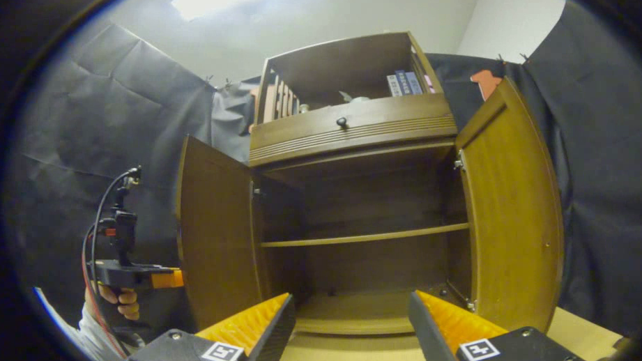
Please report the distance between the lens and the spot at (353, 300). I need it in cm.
72.3 centimeters
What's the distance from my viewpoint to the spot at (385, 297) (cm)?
69.4 centimeters
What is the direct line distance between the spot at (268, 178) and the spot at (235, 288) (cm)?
37.2 centimeters
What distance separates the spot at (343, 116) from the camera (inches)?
21.2 inches
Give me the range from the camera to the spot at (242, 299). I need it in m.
0.428 meters
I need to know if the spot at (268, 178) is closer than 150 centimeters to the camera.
Yes
